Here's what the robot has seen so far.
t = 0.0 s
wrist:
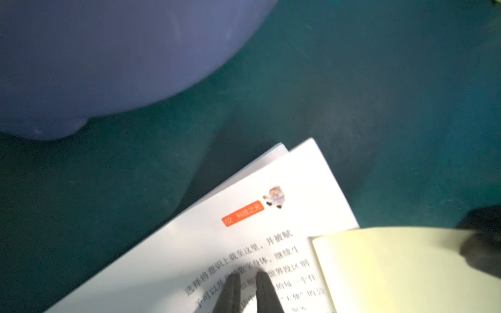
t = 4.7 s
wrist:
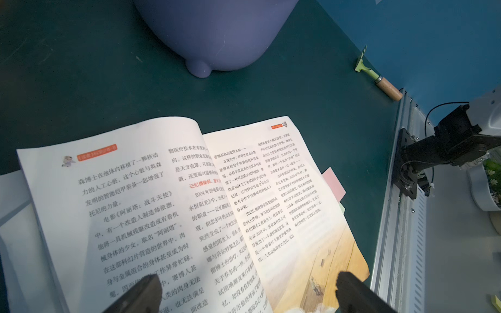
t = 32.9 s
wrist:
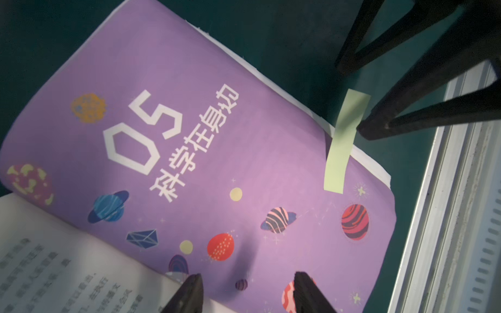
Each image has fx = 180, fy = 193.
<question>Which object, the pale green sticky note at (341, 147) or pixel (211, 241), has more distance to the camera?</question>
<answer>the pale green sticky note at (341, 147)</answer>
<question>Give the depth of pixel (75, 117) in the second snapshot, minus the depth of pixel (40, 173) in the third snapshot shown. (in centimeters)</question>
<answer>6.2 cm</answer>
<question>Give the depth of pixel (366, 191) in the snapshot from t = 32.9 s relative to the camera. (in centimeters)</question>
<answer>about 15.5 cm</answer>
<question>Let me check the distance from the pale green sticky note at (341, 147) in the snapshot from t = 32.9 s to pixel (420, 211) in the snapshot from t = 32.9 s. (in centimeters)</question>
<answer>about 13.2 cm</answer>
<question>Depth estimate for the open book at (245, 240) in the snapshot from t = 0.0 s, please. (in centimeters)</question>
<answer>about 9.3 cm</answer>
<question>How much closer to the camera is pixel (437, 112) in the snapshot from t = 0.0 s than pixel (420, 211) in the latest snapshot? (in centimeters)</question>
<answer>3.9 cm</answer>
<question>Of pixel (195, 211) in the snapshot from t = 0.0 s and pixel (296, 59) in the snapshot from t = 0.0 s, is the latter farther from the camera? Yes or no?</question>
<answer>yes</answer>
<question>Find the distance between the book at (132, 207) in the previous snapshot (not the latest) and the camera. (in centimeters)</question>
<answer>about 15.1 cm</answer>
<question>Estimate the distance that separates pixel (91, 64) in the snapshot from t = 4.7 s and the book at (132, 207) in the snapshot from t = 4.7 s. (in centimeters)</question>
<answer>about 15.2 cm</answer>
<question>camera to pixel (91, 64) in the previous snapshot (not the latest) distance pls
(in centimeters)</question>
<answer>about 19.3 cm</answer>
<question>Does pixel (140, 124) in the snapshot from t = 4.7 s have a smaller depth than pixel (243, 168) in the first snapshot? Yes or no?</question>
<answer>no</answer>
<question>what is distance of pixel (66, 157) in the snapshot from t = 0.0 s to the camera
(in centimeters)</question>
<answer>about 8.0 cm</answer>
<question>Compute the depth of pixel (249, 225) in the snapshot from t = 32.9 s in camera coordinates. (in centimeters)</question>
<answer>about 12.9 cm</answer>
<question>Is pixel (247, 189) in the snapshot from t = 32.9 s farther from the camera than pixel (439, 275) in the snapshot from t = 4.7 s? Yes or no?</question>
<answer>no</answer>
